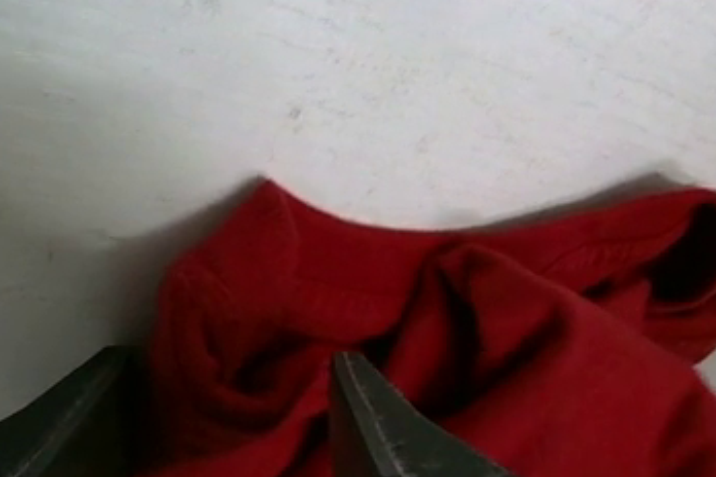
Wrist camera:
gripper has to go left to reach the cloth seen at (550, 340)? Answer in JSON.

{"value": false}

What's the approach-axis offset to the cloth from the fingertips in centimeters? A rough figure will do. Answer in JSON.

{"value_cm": 3}

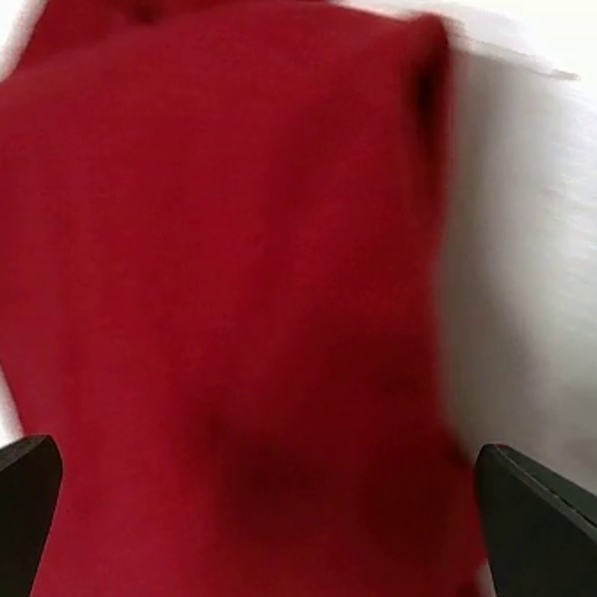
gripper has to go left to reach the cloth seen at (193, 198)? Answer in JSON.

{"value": true}

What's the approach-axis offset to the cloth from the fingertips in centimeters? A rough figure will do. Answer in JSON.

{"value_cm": 6}

